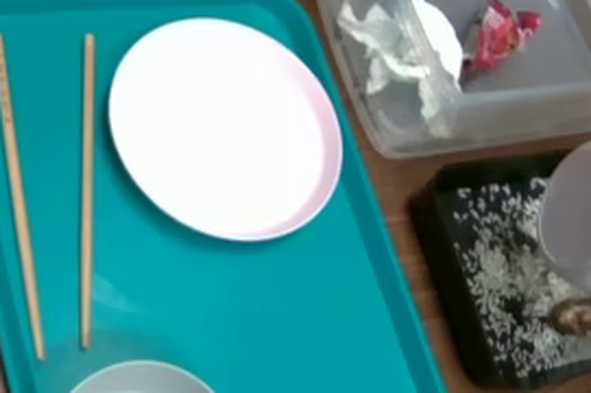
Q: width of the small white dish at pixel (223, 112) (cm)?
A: About 18.5 cm, judging by the image.
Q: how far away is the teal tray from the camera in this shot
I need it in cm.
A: I'd say 52.0 cm.
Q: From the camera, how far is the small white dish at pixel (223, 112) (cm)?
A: I'd estimate 55.5 cm.
